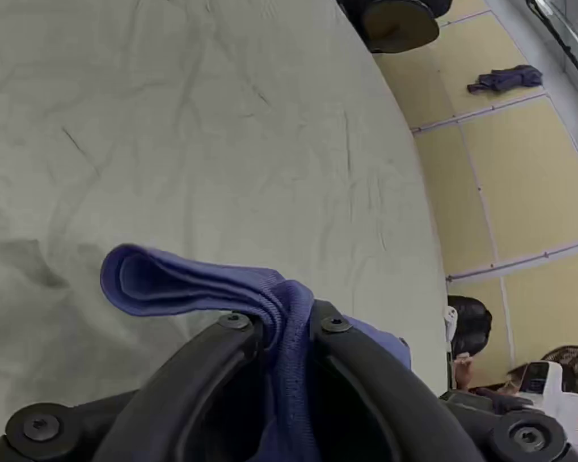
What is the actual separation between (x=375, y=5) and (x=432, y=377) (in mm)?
1588

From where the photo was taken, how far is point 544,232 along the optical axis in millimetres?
1344

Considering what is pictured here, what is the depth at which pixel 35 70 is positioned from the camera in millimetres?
147

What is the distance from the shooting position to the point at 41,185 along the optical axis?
0.155 meters

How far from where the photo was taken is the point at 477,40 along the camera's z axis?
1.859 m

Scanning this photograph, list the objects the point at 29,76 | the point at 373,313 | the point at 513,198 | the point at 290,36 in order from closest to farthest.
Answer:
the point at 29,76
the point at 290,36
the point at 373,313
the point at 513,198

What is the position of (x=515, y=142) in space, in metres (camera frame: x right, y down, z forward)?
(1.349, -0.464, 1.558)

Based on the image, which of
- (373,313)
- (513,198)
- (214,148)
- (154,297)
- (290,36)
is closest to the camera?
(154,297)

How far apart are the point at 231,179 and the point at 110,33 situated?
0.172 meters

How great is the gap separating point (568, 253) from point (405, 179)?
3.583 feet

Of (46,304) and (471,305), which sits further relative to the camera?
(471,305)

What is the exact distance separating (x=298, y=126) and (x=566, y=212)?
167.7 cm

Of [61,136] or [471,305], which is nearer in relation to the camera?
[61,136]

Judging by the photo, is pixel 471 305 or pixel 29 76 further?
pixel 471 305

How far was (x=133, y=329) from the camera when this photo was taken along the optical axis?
19.6 centimetres

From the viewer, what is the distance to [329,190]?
19.05 inches

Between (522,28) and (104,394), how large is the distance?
9.336 m

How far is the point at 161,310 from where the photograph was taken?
0.379 feet

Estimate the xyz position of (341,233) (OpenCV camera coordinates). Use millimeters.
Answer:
(80, 5, 491)

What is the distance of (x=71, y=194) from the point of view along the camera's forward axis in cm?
17.2

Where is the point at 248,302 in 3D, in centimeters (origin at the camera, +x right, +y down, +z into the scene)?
(-1.3, 2.4, 10.7)

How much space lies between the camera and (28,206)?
5.80 inches

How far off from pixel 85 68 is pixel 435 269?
1225 mm
